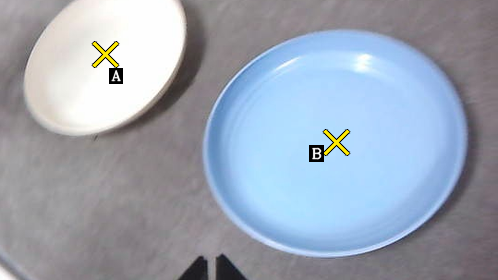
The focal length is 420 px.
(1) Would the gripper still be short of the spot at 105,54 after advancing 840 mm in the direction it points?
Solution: No.
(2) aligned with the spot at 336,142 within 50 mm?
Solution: No.
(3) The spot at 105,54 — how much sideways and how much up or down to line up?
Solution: 120 mm left and 21 mm up.
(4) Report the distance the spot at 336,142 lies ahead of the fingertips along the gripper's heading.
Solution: Approx. 231 mm.
